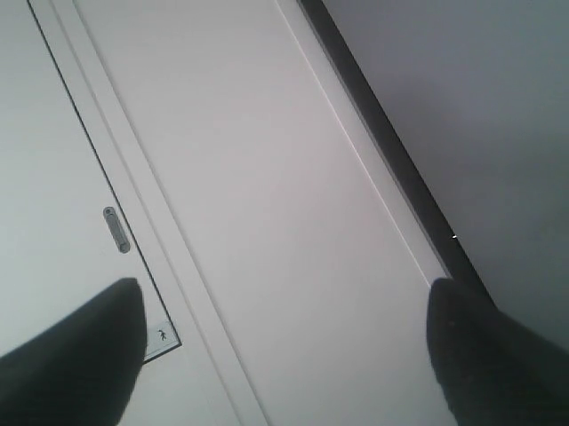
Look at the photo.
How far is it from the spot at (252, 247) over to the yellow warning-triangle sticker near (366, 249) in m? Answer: I don't see any yellow warning-triangle sticker in this image.
How far away from the viewer does the small handle sit in m? Answer: ~1.247 m
For this image, determine the depth of the spot at (475, 225). Answer in m. Answer: ~1.037 m
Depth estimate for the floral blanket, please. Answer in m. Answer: I don't see the floral blanket anywhere in the frame.
